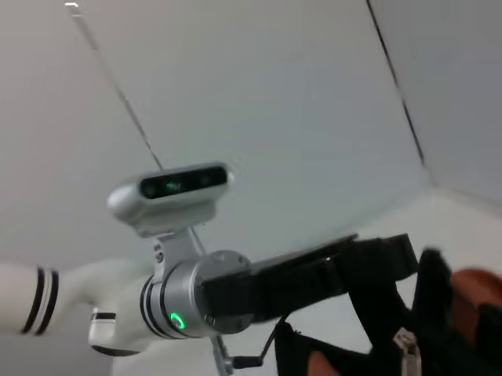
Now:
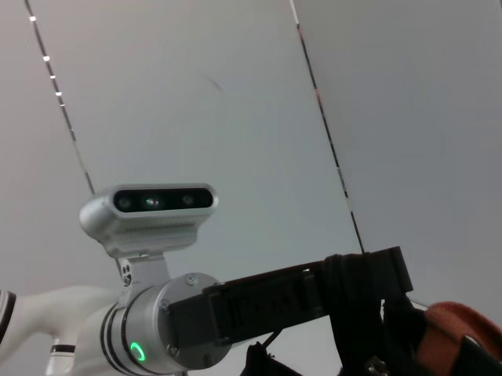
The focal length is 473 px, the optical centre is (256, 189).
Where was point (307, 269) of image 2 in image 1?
moved
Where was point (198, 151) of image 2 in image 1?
[239, 65]
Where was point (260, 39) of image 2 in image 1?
out of view
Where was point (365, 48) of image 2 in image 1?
out of view
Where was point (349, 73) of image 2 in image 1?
out of view
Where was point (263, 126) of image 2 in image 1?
[307, 29]
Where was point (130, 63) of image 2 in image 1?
out of view
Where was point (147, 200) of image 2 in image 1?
moved
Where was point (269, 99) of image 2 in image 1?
out of view
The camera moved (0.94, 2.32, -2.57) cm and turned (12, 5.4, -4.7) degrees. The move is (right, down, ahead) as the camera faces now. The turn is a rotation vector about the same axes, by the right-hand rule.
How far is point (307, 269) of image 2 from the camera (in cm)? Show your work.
In image 1: it moved, so can't triangulate
Estimated depth ~ 18.2 cm
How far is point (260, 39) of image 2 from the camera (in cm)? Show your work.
In image 1: out of view, so can't triangulate
Estimated depth ~ 78.9 cm
